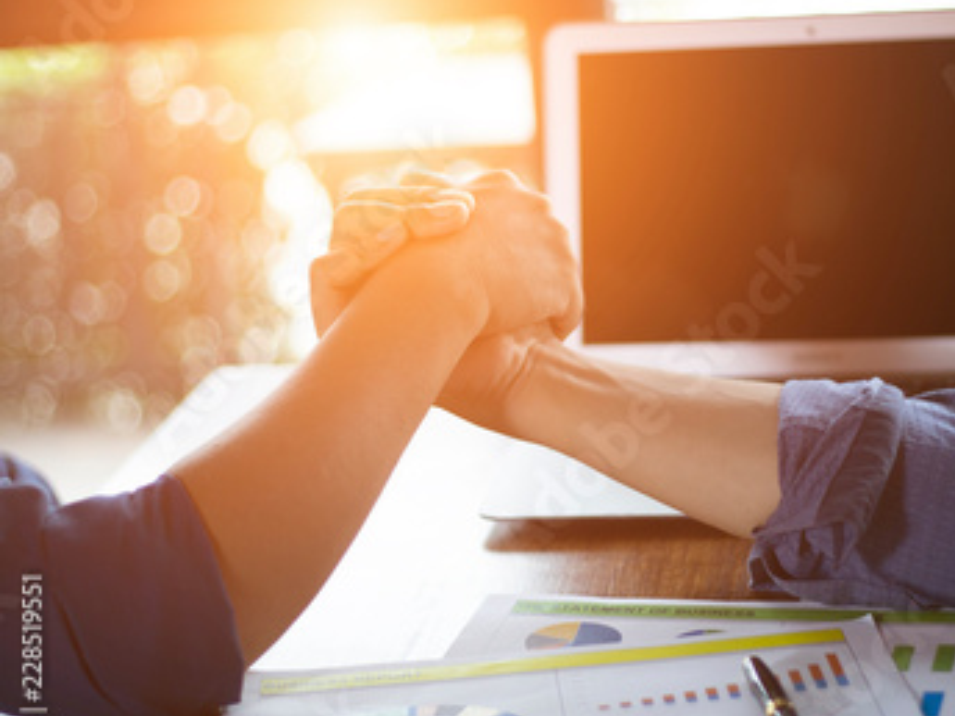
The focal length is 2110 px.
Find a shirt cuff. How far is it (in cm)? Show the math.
Location: (828, 489)
Opposite edges: (809, 598), (848, 384)
Span in pixels = √((848 − 809)² + (598 − 384)²) = 218 px
Real span ≈ 10.0 cm
Depth = focal length × real span / span in pixels = 2110 × 10.0 / 218 = 96.8 cm
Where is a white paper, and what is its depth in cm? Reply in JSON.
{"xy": [920, 645], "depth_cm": 92.2}
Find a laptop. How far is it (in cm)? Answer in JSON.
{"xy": [817, 206], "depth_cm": 135.1}
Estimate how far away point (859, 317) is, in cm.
135.1
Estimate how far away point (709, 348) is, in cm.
135.2
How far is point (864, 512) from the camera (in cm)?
95.9
